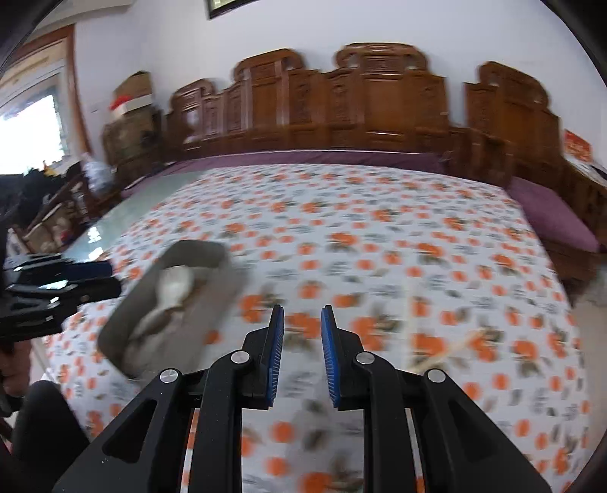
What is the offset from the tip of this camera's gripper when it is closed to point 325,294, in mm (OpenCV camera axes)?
(28, 11, 157)

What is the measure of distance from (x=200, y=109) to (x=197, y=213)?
4.758 ft

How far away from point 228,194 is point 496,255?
2.001 ft

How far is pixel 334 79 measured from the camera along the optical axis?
3.379ft

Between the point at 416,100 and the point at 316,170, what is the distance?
84.9 cm

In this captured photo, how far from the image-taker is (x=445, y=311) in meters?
0.237

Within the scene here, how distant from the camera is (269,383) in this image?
69 millimetres

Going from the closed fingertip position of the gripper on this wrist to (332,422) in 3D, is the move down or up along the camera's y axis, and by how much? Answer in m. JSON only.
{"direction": "down", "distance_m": 0.110}

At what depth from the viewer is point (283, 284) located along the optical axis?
307mm

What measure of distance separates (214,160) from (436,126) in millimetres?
1364

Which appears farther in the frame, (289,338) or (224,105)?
(224,105)

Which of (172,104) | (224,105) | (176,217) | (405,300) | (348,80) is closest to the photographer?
(405,300)

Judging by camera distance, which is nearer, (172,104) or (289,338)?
(289,338)

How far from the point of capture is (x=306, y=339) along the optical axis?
24.0cm

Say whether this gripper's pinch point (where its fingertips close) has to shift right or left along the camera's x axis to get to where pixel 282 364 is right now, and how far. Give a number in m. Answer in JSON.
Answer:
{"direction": "left", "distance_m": 0.021}

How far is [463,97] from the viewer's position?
2.689 feet

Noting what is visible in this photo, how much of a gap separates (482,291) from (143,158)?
2182 mm

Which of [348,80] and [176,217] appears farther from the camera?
[348,80]

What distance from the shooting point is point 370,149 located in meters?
1.135

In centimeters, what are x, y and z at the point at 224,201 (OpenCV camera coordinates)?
(-19.3, -13.4, 54.2)

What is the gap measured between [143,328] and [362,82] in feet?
4.531

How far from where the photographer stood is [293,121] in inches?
48.27

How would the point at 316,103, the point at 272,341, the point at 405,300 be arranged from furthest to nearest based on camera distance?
the point at 316,103
the point at 405,300
the point at 272,341

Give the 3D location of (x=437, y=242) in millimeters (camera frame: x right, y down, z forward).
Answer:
(219, -22, 332)

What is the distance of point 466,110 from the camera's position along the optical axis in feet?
2.723

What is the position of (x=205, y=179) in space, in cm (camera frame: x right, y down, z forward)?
(-32.8, -25.8, 71.8)

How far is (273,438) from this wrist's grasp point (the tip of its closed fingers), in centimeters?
13.1
